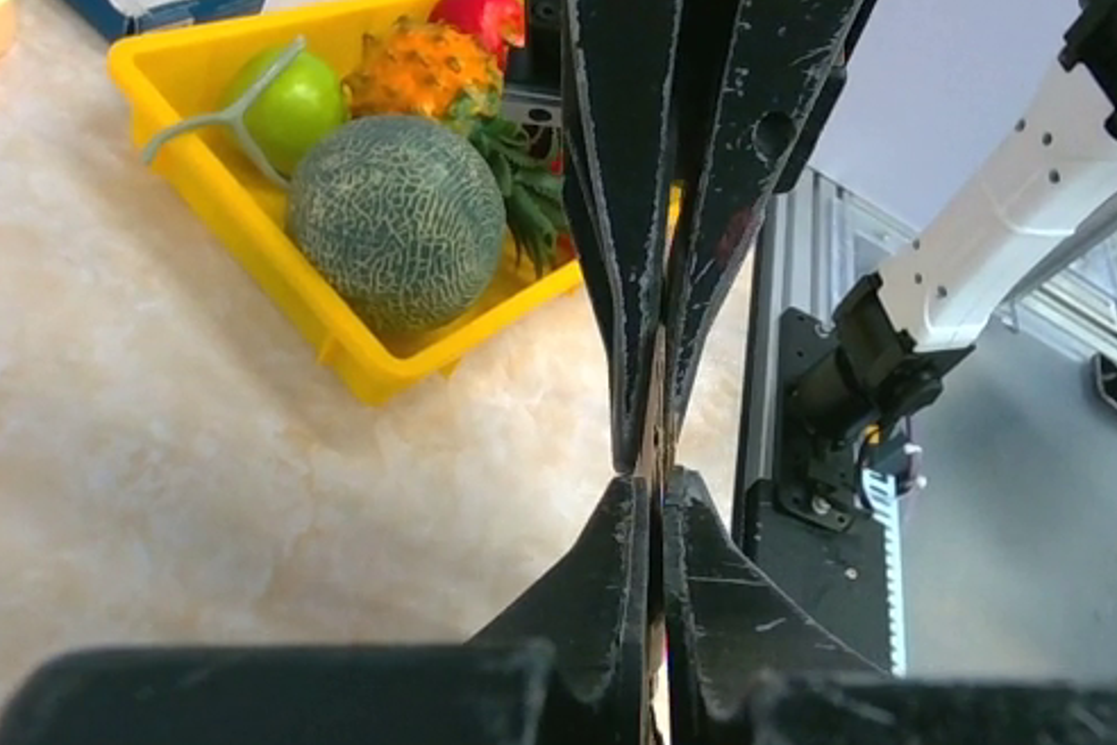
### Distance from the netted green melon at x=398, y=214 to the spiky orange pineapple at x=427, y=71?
13.8 centimeters.

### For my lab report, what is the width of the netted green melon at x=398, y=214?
11.4 centimeters.

